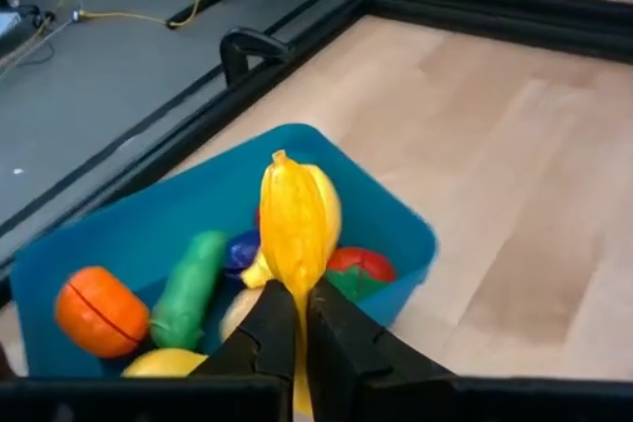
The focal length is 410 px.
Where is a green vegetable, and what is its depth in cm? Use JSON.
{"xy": [178, 312], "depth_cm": 22.0}
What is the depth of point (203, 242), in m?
0.246
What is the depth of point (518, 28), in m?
0.392
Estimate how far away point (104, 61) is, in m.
2.371
